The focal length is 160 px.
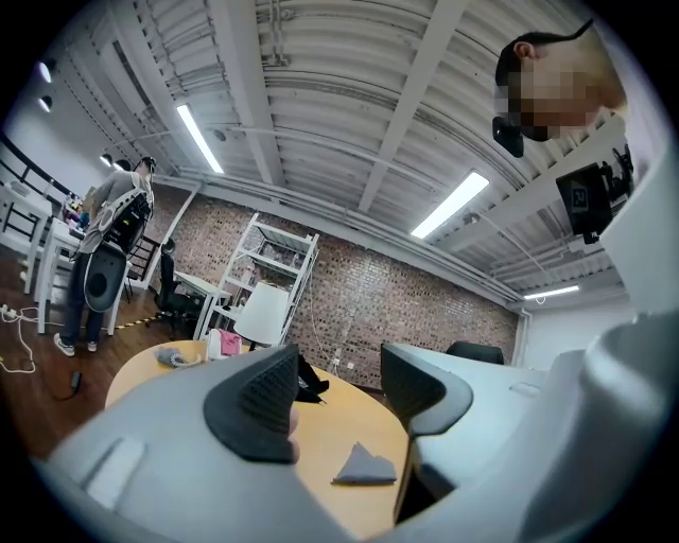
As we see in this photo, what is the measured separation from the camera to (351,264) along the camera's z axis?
9.013ft

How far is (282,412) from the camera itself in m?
0.068

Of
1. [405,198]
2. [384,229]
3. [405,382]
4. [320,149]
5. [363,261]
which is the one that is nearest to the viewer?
[405,382]

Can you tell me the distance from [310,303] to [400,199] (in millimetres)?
2156

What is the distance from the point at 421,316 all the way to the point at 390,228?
167.3cm

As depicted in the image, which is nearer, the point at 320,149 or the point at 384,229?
the point at 320,149

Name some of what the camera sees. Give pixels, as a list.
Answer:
- cloth (365, 467)

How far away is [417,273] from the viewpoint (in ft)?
9.290

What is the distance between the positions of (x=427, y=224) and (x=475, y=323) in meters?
2.755

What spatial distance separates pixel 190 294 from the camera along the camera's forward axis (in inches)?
66.59

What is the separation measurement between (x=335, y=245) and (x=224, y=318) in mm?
2266

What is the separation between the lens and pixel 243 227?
8.862 ft

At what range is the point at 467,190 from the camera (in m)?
1.096

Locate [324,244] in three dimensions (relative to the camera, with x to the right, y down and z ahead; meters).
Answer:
(-0.231, -0.420, 2.785)

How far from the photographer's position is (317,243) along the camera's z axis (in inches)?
109.33

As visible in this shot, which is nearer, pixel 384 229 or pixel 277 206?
pixel 384 229

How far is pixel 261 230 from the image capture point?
2.323m

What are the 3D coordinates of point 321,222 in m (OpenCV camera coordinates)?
(-0.277, -0.841, 2.836)
